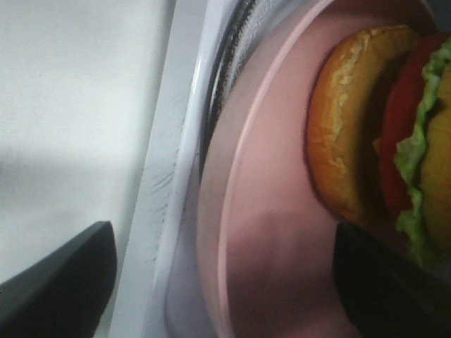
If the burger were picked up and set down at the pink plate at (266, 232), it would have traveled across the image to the left.
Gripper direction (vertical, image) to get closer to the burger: up.
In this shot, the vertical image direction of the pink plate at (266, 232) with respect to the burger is down.
